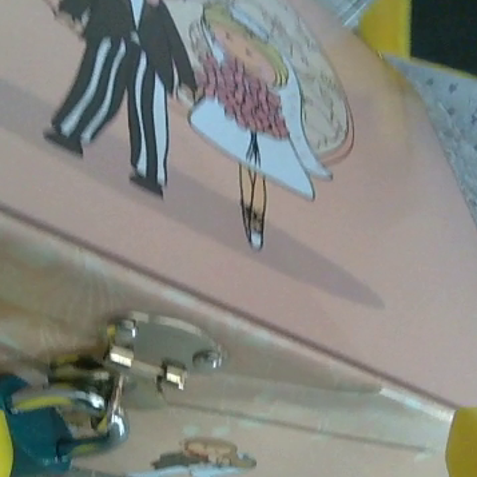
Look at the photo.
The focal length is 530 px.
If a cover slid in from the right edge of the image, would the silver clasp near column 150, row 349 be hidden after or before the padlock near column 40, row 441? -> before
Suppose the padlock near column 40, row 441 is pushed on its left side, camera view. Does it slide toward the silver clasp near column 150, row 349? -> yes
A scan reads the image's pixels row by row starting from the bottom. Which does it reach first, the padlock near column 40, row 441 or the silver clasp near column 150, row 349? -> the padlock
